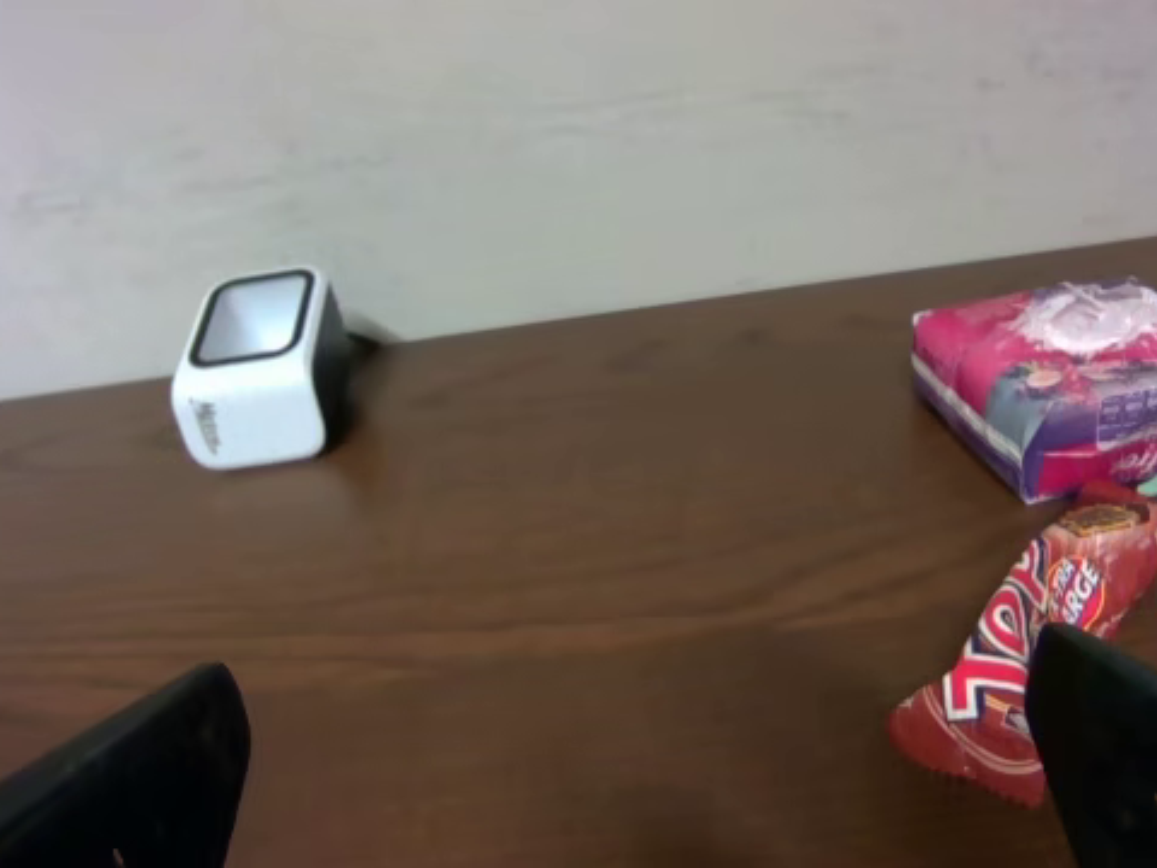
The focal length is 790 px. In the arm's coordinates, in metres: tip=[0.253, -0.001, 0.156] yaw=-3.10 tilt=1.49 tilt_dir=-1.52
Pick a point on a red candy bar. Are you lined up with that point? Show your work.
Red candy bar: pixel (1083, 575)
Going straight down, the gripper lands: below the image
Error right in the image ~ 0.159 m
Error up in the image ~ 0.164 m
Image right, in the arm's axes = (cos(yaw), sin(yaw)) = (cos(-3.10), sin(-3.10)) = (-0.999, -0.042)
Image up, in the arm's axes = (-sin(yaw), cos(yaw)) = (0.042, -0.999)
Move = error right * image right + error up * image up = 0.159 * (-0.999, -0.042) + 0.164 * (0.042, -0.999) = (-0.152, -0.171) m
Target = tip + move = (0.253, -0.001) + (-0.152, -0.171) = (0.101, -0.172) m
Distance to move = sqrt((-0.152)**2 + (-0.171)**2) = 0.229 m
Lined up (within 0.02 m)? 0.229 >= 0.02, so no
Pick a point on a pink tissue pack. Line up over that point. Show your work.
Pink tissue pack: pixel (1083, 377)
Going straight down, the gripper lands: below the image
Error right in the image ~ 0.196 m
Error up in the image ~ 0.249 m
Image right, in the arm's axes = (cos(yaw), sin(yaw)) = (cos(-3.10), sin(-3.10)) = (-0.999, -0.042)
Image up, in the arm's axes = (-sin(yaw), cos(yaw)) = (0.042, -0.999)
Move = error right * image right + error up * image up = 0.196 * (-0.999, -0.042) + 0.249 * (0.042, -0.999) = (-0.185, -0.257) m
Target = tip + move = (0.253, -0.001) + (-0.185, -0.257) = (0.068, -0.258) m
Distance to move = sqrt((-0.185)**2 + (-0.257)**2) = 0.317 m
Lined up to begin with (within 0.02 m)? 0.317 >= 0.02, so no
